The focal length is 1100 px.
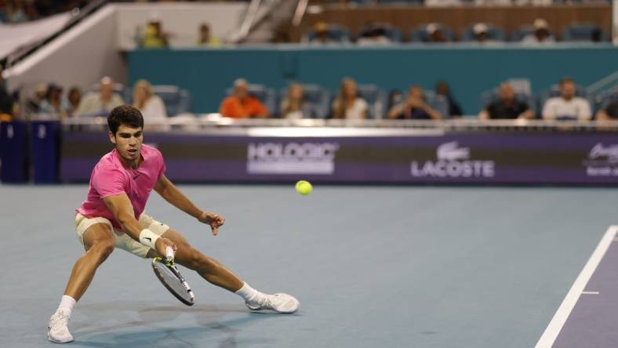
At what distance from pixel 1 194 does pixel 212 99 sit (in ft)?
26.4

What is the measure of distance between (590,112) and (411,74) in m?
5.50

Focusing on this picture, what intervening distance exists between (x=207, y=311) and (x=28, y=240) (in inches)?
172

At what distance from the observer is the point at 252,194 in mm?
16109

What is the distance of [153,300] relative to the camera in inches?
323

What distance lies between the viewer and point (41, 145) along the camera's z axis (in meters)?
17.7

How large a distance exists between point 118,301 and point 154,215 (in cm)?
537

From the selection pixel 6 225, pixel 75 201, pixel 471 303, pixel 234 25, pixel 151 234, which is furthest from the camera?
pixel 234 25

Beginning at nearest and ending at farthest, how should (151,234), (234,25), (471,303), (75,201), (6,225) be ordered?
(151,234)
(471,303)
(6,225)
(75,201)
(234,25)

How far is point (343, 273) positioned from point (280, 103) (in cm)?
1112

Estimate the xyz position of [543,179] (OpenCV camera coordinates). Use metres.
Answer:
(3.64, 0.08, 17.06)

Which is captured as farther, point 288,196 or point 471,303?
point 288,196

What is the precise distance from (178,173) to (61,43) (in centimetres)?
750

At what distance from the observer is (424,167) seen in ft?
56.3

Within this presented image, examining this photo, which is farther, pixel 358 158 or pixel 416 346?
pixel 358 158

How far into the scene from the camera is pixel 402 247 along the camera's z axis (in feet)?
36.0

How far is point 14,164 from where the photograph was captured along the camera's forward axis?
17.9m

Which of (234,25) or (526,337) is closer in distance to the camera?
(526,337)

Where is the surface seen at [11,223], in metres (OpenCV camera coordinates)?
(-3.49, 0.58, 12.93)

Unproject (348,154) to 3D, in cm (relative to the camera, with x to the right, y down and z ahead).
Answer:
(62, -30, 1738)

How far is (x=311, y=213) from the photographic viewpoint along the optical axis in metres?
13.8

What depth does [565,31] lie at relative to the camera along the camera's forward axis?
2269 centimetres

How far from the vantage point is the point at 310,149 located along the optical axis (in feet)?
56.9
